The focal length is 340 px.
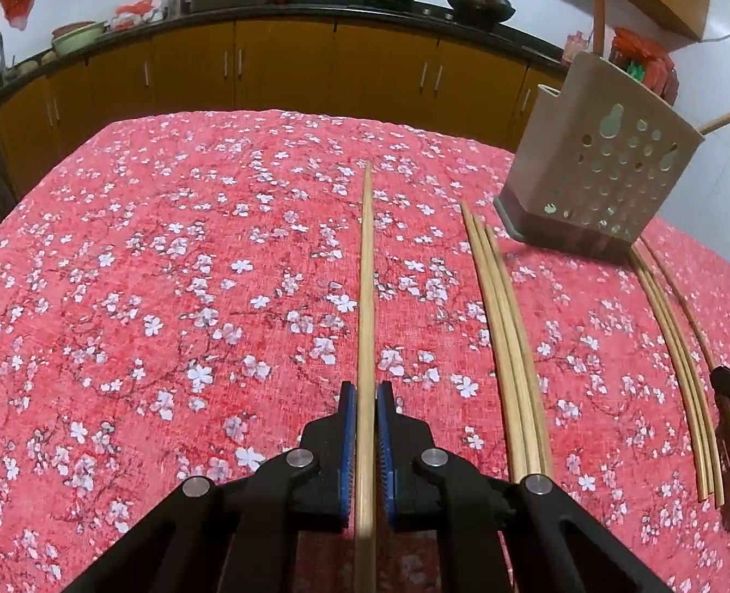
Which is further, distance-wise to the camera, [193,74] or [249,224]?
[193,74]

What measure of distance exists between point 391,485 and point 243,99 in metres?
1.420

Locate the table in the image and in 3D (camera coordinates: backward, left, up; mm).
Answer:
(148, 282), at (-150, 113, 8)

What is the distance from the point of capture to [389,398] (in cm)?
10.3

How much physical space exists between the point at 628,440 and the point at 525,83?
1410 millimetres

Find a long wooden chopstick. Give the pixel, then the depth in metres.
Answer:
(366,282), 0.166 metres

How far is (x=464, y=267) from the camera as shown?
0.190 metres

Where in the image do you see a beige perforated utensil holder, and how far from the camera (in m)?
(592, 167), 0.171 m

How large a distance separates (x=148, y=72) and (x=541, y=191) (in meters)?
1.522

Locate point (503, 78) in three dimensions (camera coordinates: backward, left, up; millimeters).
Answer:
(-1041, -543, 867)

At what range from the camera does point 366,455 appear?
10.3cm

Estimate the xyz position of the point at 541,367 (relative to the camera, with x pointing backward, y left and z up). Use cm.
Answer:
(-15.0, -8.9, -3.5)

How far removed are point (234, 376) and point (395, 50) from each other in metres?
1.287

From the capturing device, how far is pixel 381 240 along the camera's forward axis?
0.195m

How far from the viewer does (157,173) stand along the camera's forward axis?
0.220m

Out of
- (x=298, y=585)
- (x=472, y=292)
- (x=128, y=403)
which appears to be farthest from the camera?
(x=472, y=292)

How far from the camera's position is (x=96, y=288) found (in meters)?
0.142

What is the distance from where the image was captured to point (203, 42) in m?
0.898

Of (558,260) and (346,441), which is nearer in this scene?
(346,441)

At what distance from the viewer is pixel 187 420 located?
0.110 metres
